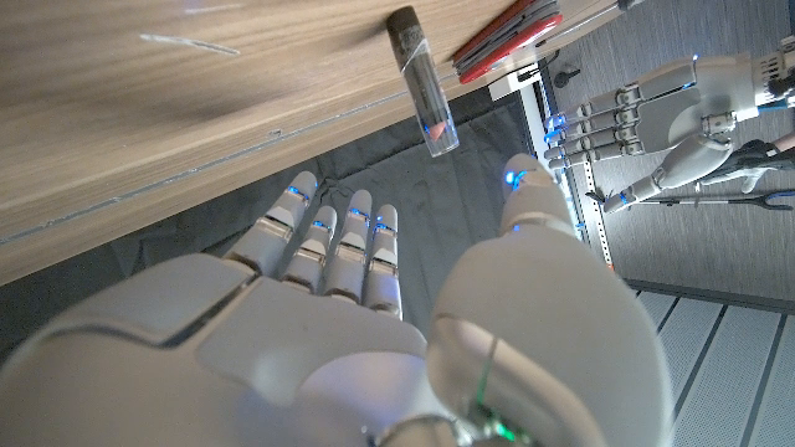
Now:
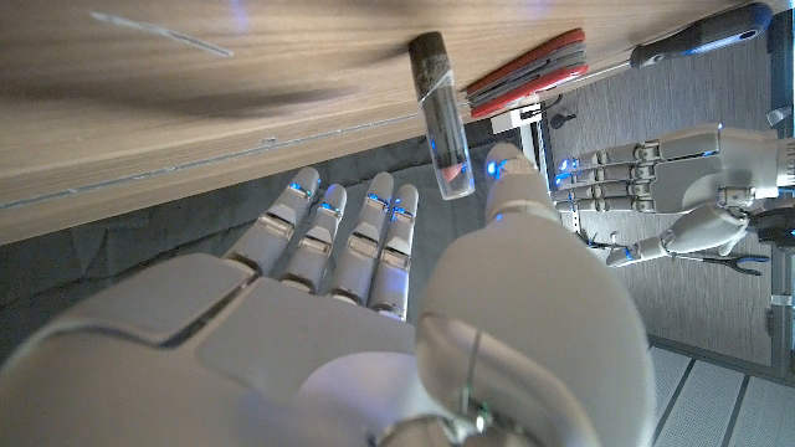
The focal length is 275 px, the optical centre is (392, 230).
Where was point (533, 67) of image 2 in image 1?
[511, 25]
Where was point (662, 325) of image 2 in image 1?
[689, 275]
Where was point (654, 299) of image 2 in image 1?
[678, 249]
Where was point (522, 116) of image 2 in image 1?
[520, 78]
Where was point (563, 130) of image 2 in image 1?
[568, 88]
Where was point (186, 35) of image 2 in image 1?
[204, 42]
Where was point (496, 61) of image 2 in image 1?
[474, 24]
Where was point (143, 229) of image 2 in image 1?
[173, 235]
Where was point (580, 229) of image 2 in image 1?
[595, 187]
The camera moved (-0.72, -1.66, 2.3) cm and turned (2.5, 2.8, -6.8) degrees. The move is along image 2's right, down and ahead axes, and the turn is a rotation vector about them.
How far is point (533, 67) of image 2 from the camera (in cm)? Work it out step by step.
In image 1: (511, 25)
Lens distortion: small, but non-square pixels can throw off triangulation
Estimated depth ~ 22.5 cm
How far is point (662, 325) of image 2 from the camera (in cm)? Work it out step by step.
In image 1: (689, 275)
Lens distortion: small
With the camera's turn undone = (689, 275) rotated by (-2.5, -2.8, 6.8) degrees = (657, 318)
Disparity in y = 318 - 325 = -7 px, too small to triangulate
Estimated depth ~ 170.9 cm
